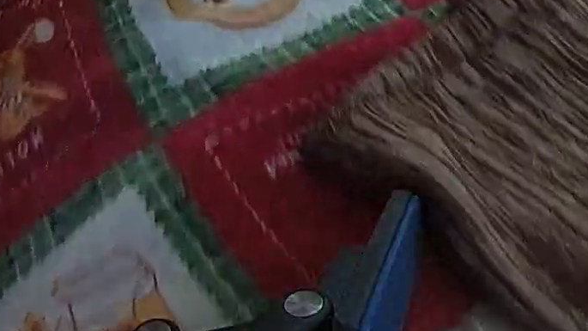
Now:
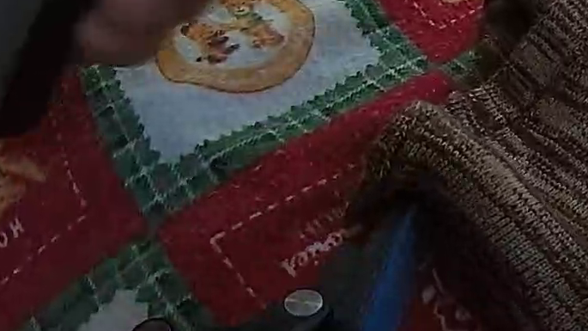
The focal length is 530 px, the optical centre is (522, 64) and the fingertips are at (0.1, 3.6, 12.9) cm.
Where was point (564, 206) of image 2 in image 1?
[511, 133]
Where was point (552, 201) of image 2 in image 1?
[501, 128]
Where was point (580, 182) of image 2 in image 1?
[528, 111]
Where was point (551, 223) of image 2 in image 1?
[498, 147]
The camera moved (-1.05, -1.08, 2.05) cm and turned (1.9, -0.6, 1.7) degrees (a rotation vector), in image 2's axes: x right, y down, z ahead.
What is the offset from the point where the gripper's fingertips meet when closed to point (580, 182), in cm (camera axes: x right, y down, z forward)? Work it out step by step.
In image 1: (528, 111)
Lens distortion: small
Without the rotation = (528, 111) rotated by (-1.9, 0.6, -1.7) degrees = (535, 128)
Parallax in y = 128 − 182 = -54 px
Pixels from centre = 128 − 64 = 64 px
Depth = (focal length × move down − pixels from centre × move ahead) ÷ parallax = (530 × (-1.08) − 64 × 2.05) ÷ (-54) = (-572.4 − 131.2) ÷ (-54) = -703.6 ÷ (-54) = 13.0 cm
Right of the camera = (x − centre x) × depth ÷ focal length = (580 − 522) × 13.0 ÷ 530 = 1.4 cm
Down from the camera = (y − centre y) × depth ÷ focal length = (182 − 64) × 13.0 ÷ 530 = 2.9 cm
Offset = (right, down, depth) − fingertips = (1.4, 2.9, 13.0) − (0.1, 3.6, 12.9) = (1.3, -0.7, 0.1) cm
If I closed now, would that point be between the fingertips? yes
